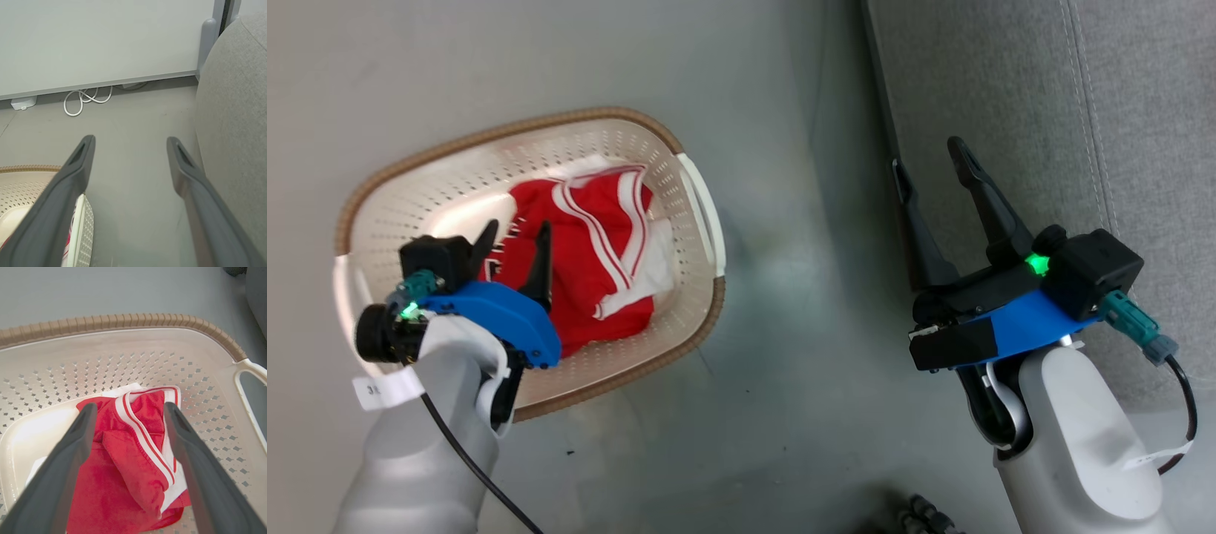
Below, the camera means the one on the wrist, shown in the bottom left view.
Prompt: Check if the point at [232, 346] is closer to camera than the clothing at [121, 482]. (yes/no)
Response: yes

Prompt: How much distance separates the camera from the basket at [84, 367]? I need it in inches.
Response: around 7.6 in

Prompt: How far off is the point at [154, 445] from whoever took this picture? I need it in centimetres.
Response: around 22.2 cm

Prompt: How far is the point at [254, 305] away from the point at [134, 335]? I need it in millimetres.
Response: around 360 mm

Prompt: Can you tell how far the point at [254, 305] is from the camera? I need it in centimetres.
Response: around 37.4 cm

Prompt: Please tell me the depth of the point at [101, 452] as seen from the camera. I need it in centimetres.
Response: around 21.2 cm

